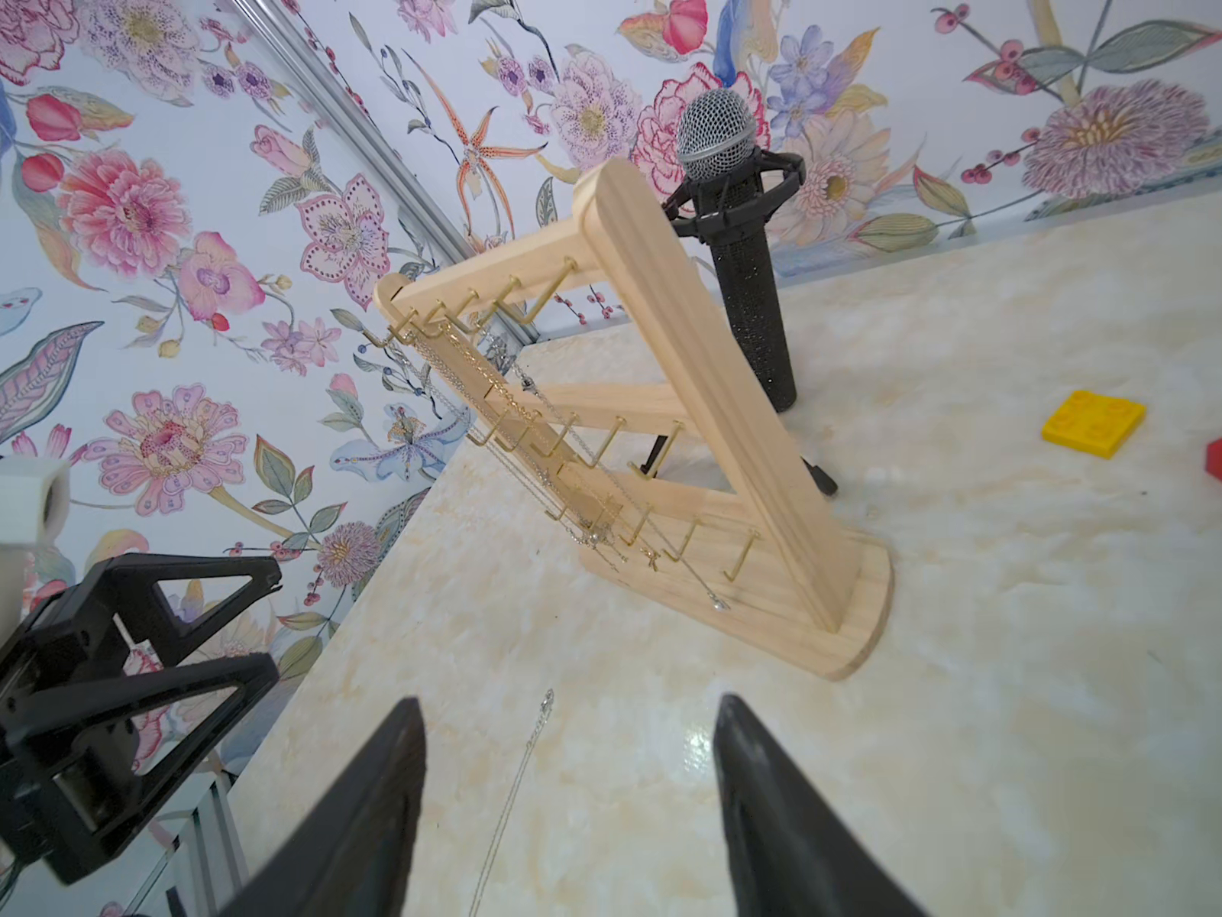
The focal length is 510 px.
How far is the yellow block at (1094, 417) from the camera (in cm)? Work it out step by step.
True size: about 3.3 cm
Endpoints: (1085, 450), (1101, 396)
Apparent size = sqrt((1101 - 1085)^2 + (450 - 396)^2) = 56 px
Distance from the camera = focal length * true size / apparent size = 510 * 3.3 / 56 = 30.1 cm
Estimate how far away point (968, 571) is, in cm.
28.9
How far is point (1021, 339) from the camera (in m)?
0.35
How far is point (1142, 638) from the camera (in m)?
0.23
